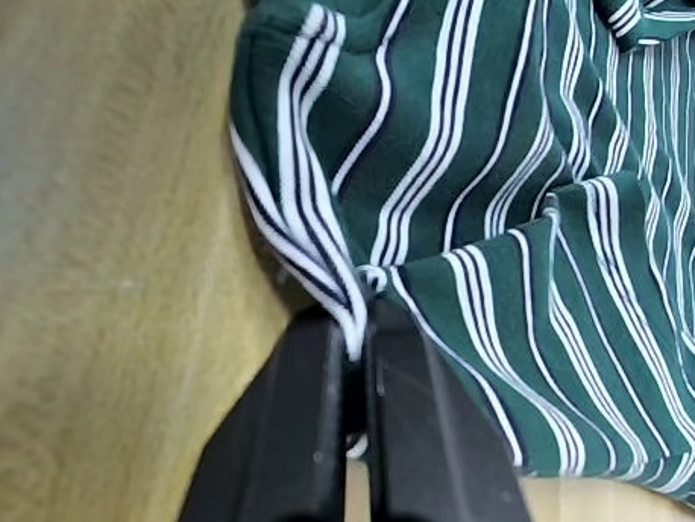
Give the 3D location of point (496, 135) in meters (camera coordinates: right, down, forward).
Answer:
(0.042, -0.035, 0.135)

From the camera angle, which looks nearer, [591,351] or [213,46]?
[213,46]

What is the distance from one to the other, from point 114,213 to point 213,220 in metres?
0.019

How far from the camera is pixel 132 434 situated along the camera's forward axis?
0.081 metres

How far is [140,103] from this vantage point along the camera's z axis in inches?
3.47

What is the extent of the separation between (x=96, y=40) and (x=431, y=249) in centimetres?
9.0

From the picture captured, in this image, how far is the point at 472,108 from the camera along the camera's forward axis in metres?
0.130

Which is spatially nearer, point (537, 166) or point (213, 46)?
point (213, 46)

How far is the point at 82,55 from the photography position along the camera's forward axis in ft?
0.271

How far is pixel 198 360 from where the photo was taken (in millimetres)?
90

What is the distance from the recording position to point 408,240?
0.121 metres

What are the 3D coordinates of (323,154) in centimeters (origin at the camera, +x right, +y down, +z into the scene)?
(-0.5, -2.5, 10.6)

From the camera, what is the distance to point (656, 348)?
19.2 centimetres

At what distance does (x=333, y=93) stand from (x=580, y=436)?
129 mm

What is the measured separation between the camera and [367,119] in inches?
4.28

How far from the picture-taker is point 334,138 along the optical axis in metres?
0.107

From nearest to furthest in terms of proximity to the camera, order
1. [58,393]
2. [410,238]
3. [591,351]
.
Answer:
[58,393]
[410,238]
[591,351]

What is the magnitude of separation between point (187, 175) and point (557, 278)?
0.118m

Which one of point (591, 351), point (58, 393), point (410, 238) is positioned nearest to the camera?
point (58, 393)

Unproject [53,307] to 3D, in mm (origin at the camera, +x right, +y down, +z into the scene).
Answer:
(-51, 8, 76)

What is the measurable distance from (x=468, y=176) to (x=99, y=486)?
0.370 ft

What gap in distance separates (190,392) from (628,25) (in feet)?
0.809
